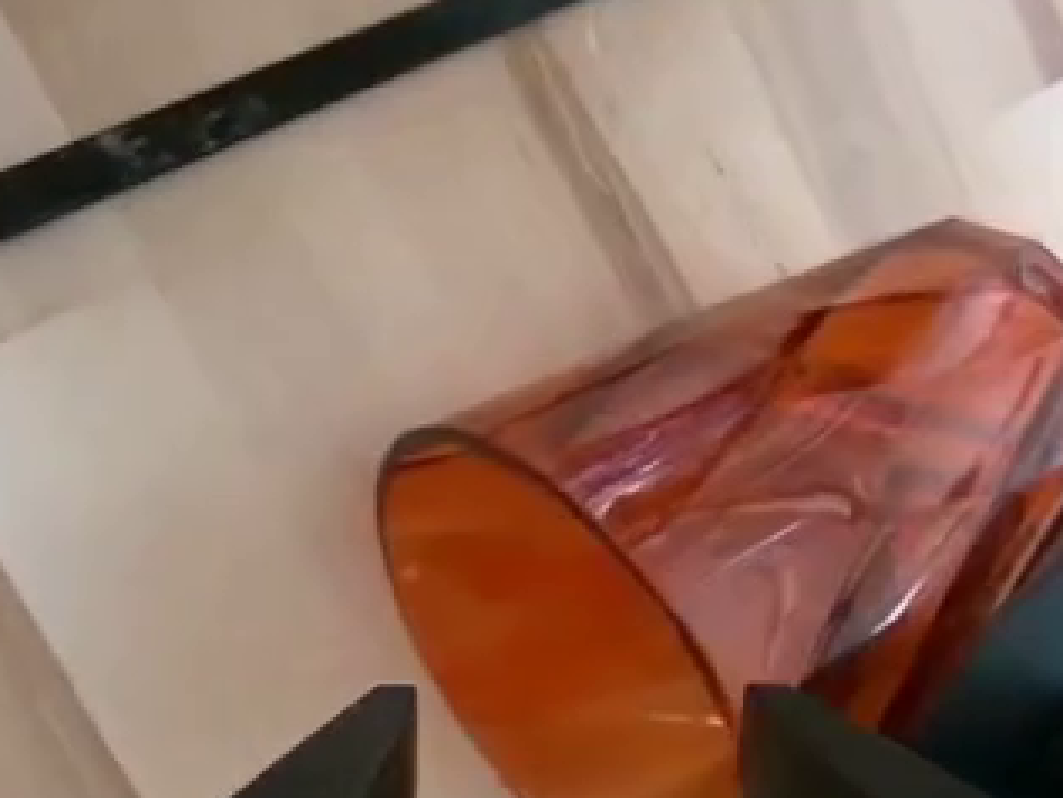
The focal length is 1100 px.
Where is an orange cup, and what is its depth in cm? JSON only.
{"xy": [751, 510], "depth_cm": 15.0}
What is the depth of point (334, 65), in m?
0.208
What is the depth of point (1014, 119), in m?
0.268
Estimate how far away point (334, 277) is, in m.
0.207
